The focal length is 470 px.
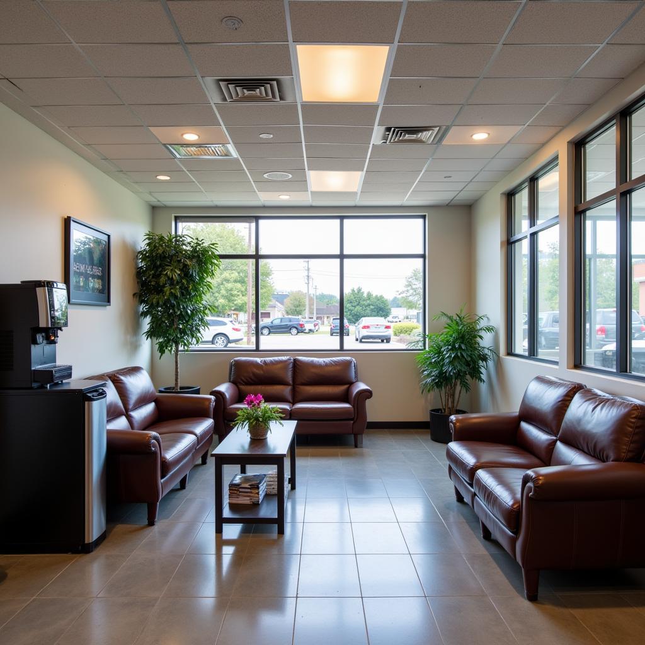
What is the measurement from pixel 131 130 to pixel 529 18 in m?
3.01

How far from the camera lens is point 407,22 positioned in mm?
2469

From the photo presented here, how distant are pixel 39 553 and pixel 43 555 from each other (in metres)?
0.03

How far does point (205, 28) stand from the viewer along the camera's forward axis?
251 centimetres

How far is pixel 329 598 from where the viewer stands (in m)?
2.43

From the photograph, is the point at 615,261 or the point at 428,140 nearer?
the point at 615,261

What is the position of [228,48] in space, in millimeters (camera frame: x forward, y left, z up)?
(2693, 543, 1580)

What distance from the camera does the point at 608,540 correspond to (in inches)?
95.0

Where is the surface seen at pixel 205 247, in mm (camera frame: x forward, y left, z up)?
(5715, 1428, 920)

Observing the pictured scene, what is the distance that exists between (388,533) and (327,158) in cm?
335

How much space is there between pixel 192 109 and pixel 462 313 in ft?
14.7

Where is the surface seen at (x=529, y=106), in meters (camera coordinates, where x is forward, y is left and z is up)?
(3.45, -1.53, 1.60)

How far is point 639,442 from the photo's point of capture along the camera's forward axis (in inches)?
103

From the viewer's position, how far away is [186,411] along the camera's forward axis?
190 inches

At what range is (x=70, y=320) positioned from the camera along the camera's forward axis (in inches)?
167

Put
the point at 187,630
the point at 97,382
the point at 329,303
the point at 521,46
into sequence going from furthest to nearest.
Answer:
the point at 329,303 → the point at 97,382 → the point at 521,46 → the point at 187,630

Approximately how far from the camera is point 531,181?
477 centimetres

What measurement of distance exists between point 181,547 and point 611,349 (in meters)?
3.34

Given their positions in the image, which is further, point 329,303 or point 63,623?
point 329,303

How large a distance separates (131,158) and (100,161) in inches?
13.6

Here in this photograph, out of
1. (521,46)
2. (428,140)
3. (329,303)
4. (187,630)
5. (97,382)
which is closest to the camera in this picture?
(187,630)

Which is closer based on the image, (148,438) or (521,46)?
(521,46)

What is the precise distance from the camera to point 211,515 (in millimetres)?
3523
